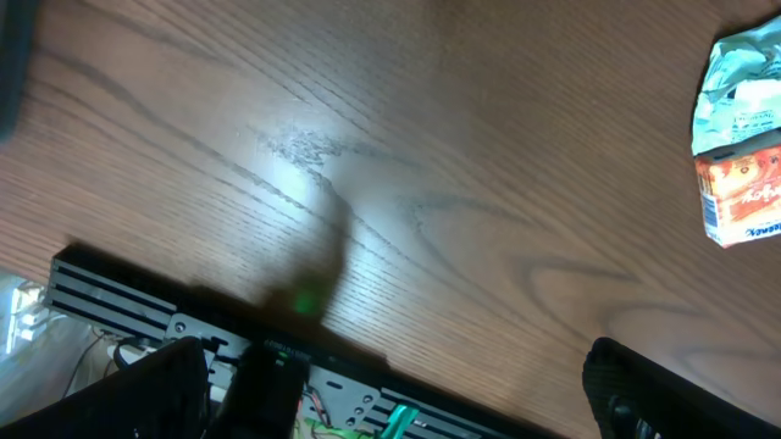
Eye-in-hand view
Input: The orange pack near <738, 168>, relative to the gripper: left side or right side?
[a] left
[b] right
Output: b
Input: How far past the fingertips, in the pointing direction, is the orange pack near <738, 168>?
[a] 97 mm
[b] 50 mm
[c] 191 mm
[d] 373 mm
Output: c
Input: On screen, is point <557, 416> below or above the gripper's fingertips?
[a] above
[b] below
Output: b
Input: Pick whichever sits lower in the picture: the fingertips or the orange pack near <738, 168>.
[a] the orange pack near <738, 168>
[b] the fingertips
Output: b
